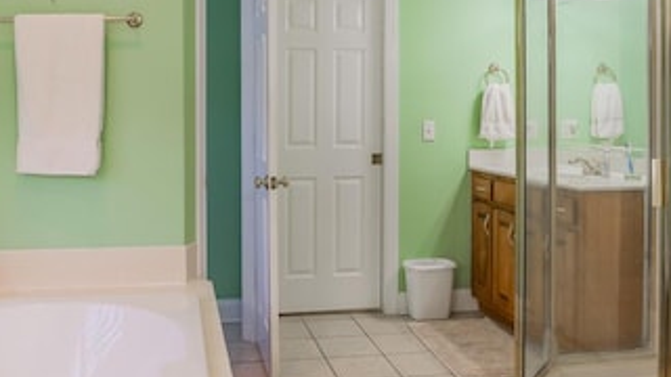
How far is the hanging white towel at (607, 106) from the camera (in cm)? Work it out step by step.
Endpoints: (607, 80), (607, 139)
True size ≈ 20.7 cm
Apparent size = 139 − 80 = 59 px
Focal length ≈ 900 px
Distance from the camera = focal length × true size / apparent size = 900 × 20.7 / 59 = 315.8 cm
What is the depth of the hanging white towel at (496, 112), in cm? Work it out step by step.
Endpoints: (495, 80), (495, 143)
True size ≈ 37.1 cm
Apparent size = 143 − 80 = 63 px
Distance from the camera = focal length × true size / apparent size = 900 × 37.1 / 63 = 530.0 cm
